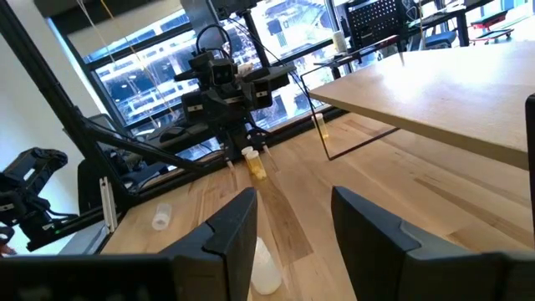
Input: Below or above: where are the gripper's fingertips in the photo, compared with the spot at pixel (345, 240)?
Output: Above
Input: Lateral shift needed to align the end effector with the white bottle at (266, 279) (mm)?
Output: Left 18 millimeters
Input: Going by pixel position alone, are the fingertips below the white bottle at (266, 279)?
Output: No
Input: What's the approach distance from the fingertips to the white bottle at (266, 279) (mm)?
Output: About 145 millimeters
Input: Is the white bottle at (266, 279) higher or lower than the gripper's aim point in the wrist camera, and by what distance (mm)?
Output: Down 195 millimeters
